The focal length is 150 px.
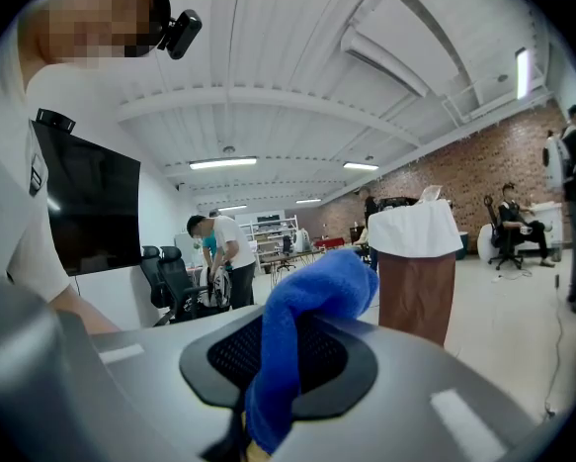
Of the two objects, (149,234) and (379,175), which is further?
(379,175)

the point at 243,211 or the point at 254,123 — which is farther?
the point at 243,211

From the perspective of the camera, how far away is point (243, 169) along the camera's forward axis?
3525mm

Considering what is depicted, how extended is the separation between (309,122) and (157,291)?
135.92 inches

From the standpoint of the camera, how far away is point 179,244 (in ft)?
8.882

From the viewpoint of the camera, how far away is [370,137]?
2816 millimetres

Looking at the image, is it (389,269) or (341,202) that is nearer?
(389,269)

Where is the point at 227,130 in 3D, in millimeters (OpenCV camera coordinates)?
(-1004, -1709, 2135)

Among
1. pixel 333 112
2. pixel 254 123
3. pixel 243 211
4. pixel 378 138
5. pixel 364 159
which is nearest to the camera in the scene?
pixel 333 112

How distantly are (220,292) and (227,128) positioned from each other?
246.7 centimetres

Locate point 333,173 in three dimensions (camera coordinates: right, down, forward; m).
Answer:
(1.483, -1.867, 4.596)

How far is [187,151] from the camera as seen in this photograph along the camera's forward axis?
2338 mm

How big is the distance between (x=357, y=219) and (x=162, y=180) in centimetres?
565.2

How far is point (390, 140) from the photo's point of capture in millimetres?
2878

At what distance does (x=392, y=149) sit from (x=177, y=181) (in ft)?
18.784

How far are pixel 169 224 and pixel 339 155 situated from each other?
14.416 ft

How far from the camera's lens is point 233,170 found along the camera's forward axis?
11.397 feet

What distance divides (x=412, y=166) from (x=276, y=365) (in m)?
5.011

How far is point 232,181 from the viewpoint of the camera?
4.058 meters

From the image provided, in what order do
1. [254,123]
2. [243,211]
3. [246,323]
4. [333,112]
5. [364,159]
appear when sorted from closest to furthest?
[246,323]
[333,112]
[254,123]
[364,159]
[243,211]

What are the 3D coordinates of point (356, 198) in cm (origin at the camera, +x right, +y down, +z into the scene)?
(239.2, -114.7, 493.6)

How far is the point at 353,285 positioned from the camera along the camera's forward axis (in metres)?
0.088

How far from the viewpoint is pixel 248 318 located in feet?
0.248
